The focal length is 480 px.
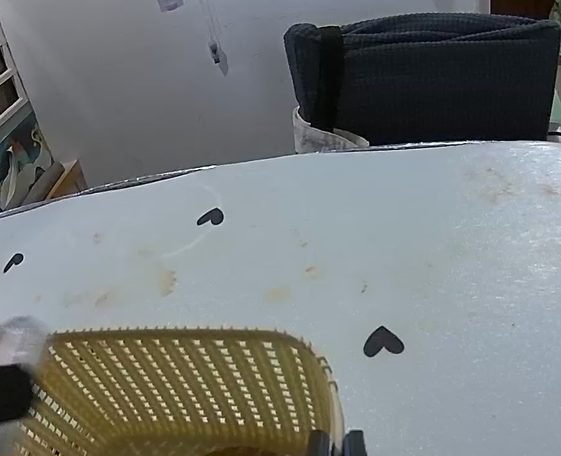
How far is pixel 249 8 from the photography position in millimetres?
994

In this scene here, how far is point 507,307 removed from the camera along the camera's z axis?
31.0 cm

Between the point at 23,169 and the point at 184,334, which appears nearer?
the point at 184,334

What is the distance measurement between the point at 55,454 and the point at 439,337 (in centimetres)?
26.9

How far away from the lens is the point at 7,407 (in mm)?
116

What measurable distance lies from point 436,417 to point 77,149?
4.139ft

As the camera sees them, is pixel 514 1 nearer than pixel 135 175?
No

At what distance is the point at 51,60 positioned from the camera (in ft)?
3.60

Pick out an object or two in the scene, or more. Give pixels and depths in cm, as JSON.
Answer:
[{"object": "basket", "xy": [176, 392], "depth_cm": 25.1}]

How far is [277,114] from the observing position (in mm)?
1148

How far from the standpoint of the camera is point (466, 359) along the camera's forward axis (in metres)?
0.28

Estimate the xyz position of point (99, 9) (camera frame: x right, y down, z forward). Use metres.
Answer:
(-0.442, -0.544, 1.010)

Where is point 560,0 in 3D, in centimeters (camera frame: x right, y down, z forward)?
(168.9, -157.4, 242.5)

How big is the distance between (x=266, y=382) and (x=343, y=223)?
0.711 feet

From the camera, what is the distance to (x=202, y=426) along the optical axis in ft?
0.87

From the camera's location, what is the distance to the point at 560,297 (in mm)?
305

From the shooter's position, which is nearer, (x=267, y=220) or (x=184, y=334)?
(x=184, y=334)

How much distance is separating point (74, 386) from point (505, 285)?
1.015 ft
